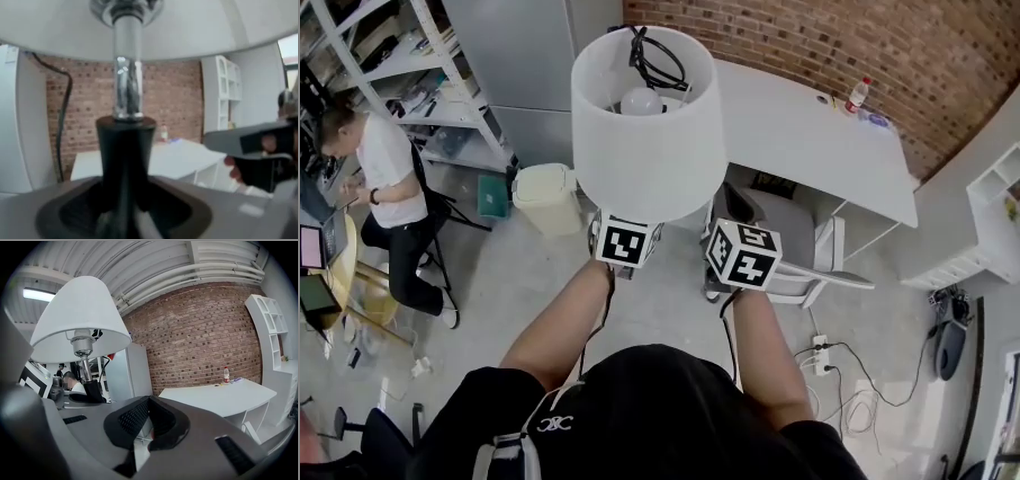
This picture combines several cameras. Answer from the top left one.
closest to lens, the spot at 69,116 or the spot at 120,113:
spot at 120,113
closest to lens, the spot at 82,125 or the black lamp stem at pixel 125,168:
black lamp stem at pixel 125,168
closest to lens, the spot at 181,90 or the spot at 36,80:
spot at 36,80
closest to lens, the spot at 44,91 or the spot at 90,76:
spot at 44,91
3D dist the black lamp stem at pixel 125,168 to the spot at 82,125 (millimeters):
1107
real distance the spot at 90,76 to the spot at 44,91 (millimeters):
454
